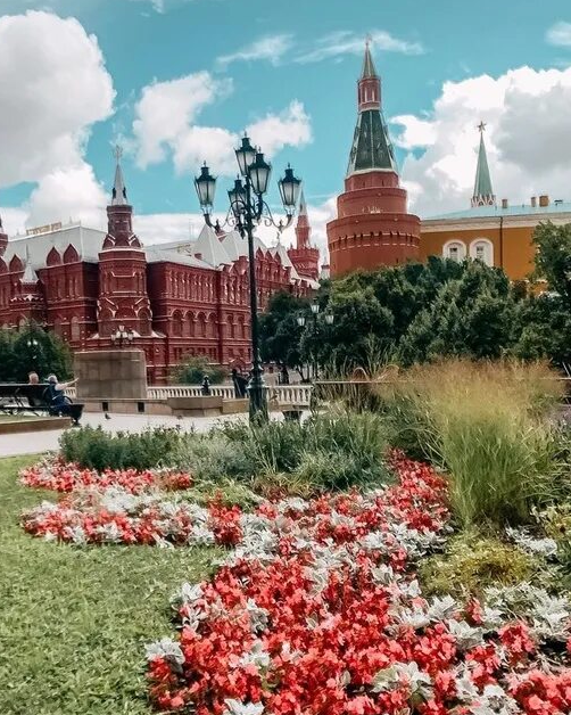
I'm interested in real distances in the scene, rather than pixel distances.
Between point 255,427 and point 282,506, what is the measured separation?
2602 millimetres

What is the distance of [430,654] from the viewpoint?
124 inches

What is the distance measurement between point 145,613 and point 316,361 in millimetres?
8844

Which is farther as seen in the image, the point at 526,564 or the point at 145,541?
the point at 145,541

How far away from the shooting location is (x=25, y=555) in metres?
5.06

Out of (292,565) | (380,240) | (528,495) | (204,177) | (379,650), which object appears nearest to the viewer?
(379,650)

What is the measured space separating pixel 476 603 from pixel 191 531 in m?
2.55

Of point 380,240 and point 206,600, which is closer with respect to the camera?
point 206,600

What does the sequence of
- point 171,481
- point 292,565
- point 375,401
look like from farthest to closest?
1. point 375,401
2. point 171,481
3. point 292,565

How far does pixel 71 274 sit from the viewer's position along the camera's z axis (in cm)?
7497

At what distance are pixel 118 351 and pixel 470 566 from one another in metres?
24.3

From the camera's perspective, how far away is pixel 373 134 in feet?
264

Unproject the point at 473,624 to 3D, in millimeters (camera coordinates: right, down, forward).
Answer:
(916, 1306, 3755)

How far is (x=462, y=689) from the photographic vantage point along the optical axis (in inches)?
112

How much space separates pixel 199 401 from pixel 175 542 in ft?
64.8

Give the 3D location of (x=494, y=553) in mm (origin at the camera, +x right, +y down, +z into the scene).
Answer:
(1235, 1174, 4621)

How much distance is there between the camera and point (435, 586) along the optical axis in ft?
14.1

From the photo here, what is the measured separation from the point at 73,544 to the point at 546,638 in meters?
3.38

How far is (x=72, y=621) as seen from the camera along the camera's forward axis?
3.73 meters

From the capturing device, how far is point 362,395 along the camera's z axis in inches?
402

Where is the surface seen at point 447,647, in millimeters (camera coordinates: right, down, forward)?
(685, 1230, 3240)

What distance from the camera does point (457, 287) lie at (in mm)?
41225

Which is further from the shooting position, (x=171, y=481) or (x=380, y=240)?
(x=380, y=240)
